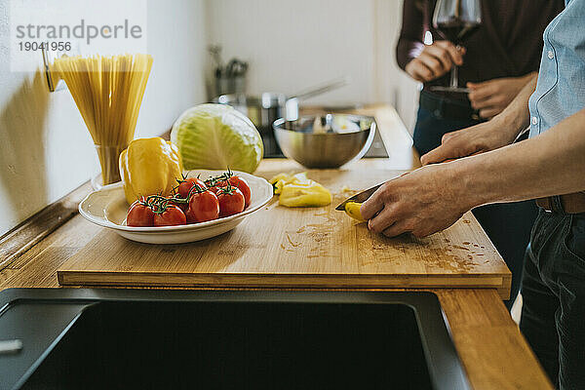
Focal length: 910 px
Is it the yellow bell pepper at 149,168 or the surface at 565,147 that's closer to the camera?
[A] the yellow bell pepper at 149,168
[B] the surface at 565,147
B

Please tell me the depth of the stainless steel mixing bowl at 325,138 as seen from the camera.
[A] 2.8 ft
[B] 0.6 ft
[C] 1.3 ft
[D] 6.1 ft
D

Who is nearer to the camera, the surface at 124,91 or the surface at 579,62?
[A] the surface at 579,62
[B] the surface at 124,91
A

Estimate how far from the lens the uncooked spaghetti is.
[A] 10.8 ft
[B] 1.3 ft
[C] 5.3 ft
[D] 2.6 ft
C

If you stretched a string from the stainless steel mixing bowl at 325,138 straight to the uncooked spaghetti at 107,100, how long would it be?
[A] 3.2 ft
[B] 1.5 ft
B

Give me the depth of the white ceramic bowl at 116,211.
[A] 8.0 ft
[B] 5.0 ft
B

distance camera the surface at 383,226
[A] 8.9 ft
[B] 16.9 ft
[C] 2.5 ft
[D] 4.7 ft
D

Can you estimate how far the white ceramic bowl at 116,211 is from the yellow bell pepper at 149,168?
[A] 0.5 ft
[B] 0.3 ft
B

